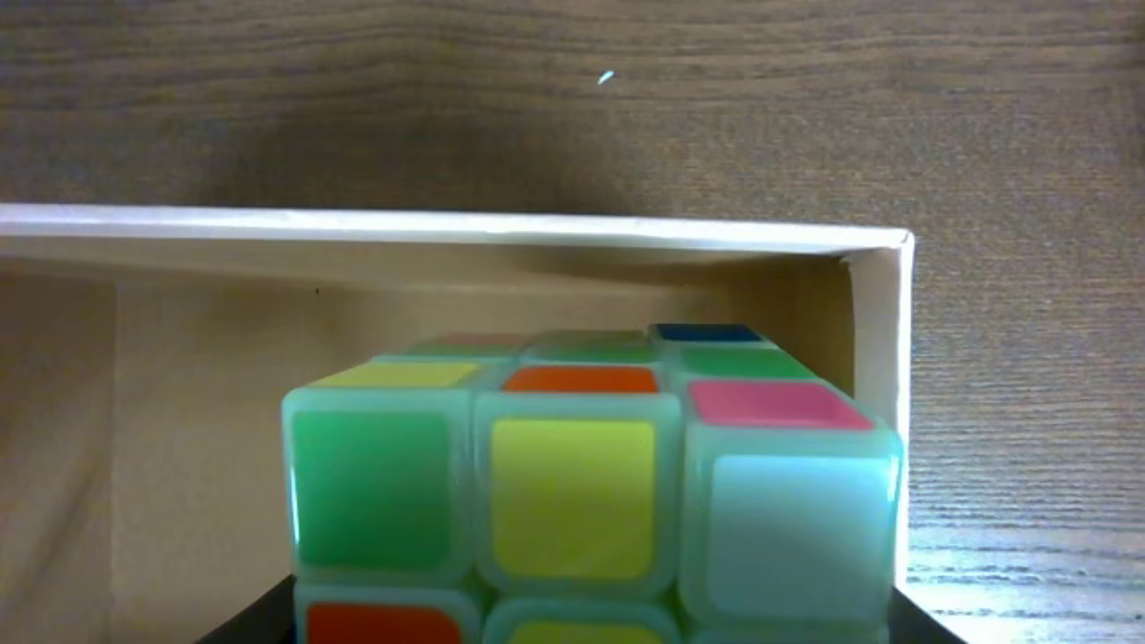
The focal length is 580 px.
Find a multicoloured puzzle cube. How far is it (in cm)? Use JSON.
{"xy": [630, 480], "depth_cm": 5.8}
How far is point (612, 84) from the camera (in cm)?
18.1
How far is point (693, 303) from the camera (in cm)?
17.7
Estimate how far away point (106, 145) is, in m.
0.180
